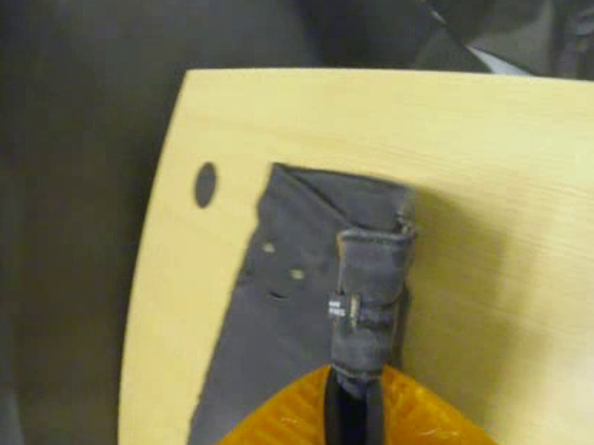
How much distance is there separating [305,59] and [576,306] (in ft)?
1.965

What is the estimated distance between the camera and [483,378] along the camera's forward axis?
0.255 meters

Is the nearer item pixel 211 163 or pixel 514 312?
pixel 514 312

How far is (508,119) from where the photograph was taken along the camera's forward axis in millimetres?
256

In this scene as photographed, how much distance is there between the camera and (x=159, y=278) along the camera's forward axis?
60.7cm

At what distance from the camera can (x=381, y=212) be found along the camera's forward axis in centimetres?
30.7

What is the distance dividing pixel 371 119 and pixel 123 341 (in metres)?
0.590

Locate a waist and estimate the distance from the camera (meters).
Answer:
[368, 286], 0.127 meters

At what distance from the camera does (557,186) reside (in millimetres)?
231

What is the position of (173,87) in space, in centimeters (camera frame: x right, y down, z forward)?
(-18.5, -21.9, 62.8)

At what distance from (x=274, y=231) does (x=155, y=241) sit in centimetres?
28.9

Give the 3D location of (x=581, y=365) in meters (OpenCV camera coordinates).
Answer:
(0.155, 0.097, 0.209)

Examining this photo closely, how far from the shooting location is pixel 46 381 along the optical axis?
24.01 inches

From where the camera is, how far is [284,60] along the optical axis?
67.1 cm

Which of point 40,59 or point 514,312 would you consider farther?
point 40,59

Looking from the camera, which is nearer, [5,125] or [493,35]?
[5,125]

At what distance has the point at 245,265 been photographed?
442mm

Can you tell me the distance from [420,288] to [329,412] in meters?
0.199
